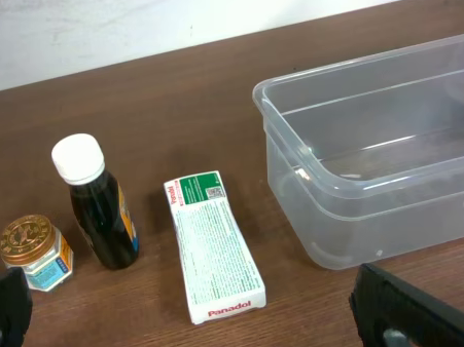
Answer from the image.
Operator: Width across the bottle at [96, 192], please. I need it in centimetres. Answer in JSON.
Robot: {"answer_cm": 3.5}
